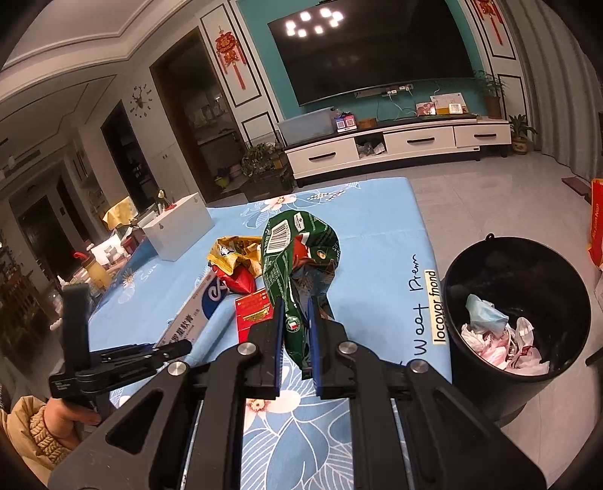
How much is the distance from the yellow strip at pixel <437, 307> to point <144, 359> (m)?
Approx. 0.301 m

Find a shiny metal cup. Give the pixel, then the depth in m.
Not in the image

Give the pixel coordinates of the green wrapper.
<297, 264>

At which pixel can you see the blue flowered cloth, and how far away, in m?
<380, 233>, 0.367 m

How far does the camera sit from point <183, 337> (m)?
Approx. 0.237 m

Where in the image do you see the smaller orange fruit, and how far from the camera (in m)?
No smaller orange fruit visible

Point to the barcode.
<279, 237>

